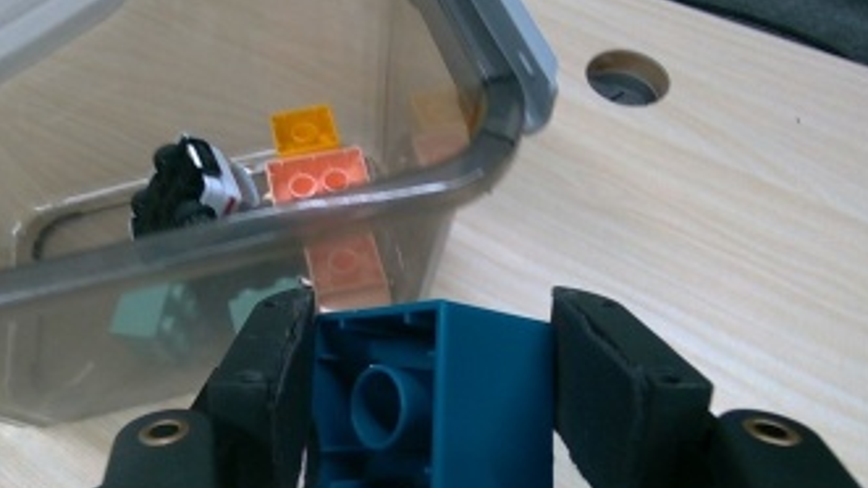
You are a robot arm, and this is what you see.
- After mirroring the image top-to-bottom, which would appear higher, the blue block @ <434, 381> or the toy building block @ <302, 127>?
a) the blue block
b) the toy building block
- a
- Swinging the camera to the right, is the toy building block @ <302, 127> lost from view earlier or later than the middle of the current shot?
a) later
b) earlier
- b
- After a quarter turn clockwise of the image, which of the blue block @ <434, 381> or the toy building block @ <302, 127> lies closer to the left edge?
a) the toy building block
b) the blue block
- b
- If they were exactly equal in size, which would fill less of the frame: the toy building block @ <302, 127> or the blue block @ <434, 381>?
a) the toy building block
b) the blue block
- a
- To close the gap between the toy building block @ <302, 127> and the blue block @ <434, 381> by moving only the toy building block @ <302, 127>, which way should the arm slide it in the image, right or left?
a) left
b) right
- b
